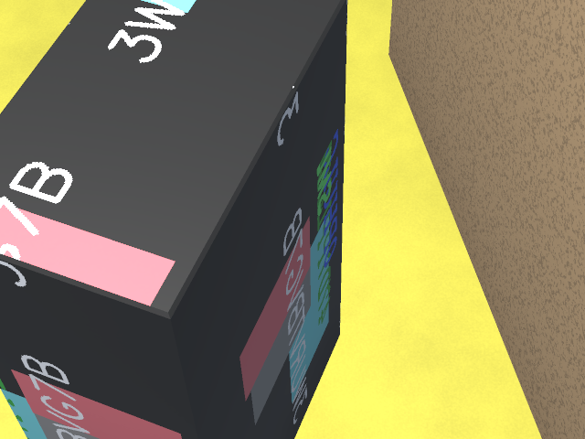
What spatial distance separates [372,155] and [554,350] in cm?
13.2

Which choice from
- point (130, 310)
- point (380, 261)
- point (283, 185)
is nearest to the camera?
point (130, 310)

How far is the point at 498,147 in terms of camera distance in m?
0.338

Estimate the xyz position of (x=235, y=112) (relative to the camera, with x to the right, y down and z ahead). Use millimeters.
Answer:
(-12, -23, 227)

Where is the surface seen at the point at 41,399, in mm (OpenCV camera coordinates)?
(-62, 45, 262)

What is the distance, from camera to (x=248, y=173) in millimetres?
218

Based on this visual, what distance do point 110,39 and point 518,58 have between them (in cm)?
12.4

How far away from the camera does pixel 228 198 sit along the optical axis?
0.700 ft

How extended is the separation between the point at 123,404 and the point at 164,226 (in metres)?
0.055

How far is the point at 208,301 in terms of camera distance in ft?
0.713

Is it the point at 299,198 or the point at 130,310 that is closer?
the point at 130,310

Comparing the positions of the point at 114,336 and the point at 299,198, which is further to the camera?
the point at 299,198

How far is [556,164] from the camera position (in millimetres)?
292

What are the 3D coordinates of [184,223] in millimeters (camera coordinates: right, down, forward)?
(-22, 1, 210)

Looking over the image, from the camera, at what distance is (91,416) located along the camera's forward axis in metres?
0.258

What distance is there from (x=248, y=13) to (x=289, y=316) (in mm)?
89

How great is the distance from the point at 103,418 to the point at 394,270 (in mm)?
165

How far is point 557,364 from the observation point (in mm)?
324

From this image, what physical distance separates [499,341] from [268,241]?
0.511 ft

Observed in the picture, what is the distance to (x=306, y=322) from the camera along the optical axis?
1.038ft

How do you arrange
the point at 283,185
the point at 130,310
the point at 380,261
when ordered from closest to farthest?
the point at 130,310
the point at 283,185
the point at 380,261

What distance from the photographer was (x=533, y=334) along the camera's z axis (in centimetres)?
34.1
